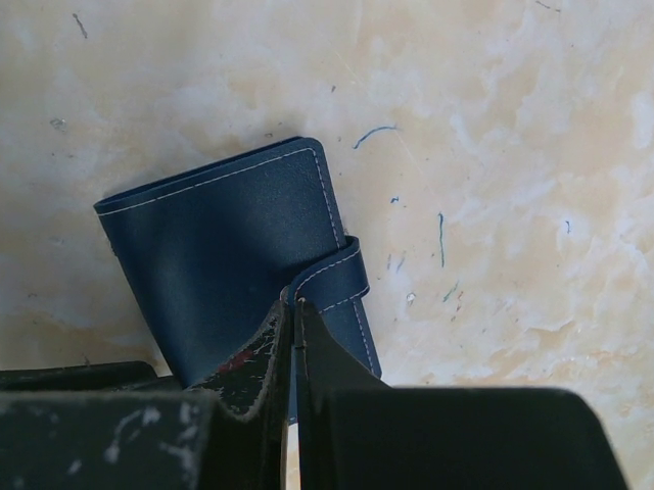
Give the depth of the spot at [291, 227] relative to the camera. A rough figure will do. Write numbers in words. sixteen centimetres
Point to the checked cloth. no checked cloth in view
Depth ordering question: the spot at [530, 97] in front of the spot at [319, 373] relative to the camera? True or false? false
